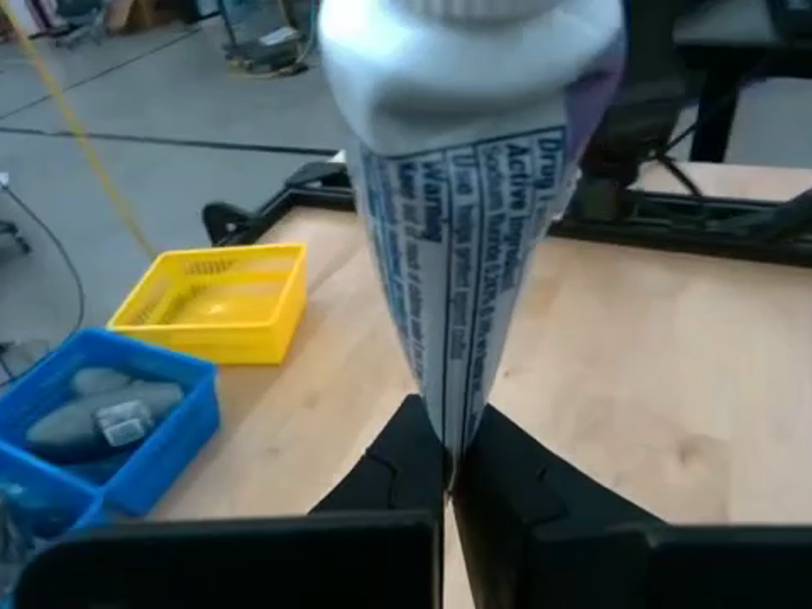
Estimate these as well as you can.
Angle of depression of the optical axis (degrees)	39 deg
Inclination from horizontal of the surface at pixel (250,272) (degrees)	70 deg
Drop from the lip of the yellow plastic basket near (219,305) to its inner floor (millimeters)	53 mm
